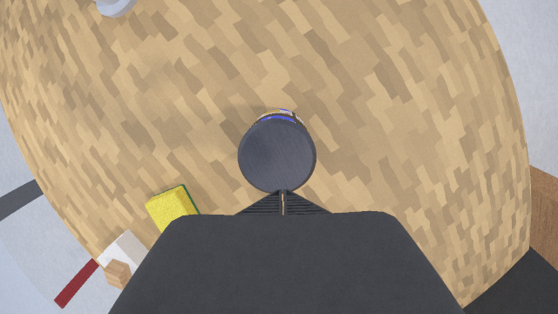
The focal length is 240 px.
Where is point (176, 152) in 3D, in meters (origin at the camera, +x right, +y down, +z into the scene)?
(-0.153, -0.007, 0.330)

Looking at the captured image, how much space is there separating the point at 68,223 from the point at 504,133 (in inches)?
38.02

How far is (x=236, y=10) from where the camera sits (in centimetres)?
27.1

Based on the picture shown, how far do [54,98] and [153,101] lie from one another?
26.1cm

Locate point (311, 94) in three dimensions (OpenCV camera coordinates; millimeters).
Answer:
(43, -82, 302)

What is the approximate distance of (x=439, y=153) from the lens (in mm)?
319

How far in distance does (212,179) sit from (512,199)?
2.084 ft

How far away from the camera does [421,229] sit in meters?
0.361

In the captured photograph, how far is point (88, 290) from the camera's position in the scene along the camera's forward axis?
5.333 feet

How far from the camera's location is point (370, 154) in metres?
0.324

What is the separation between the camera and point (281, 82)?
0.299m

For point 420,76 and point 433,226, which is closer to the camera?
point 420,76

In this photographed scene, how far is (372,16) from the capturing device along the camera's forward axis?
0.266m

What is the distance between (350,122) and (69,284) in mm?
1672

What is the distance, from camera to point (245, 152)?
213 millimetres

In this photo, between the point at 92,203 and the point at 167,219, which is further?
the point at 92,203

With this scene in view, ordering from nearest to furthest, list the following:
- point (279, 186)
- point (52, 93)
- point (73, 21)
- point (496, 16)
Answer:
point (279, 186) < point (73, 21) < point (52, 93) < point (496, 16)
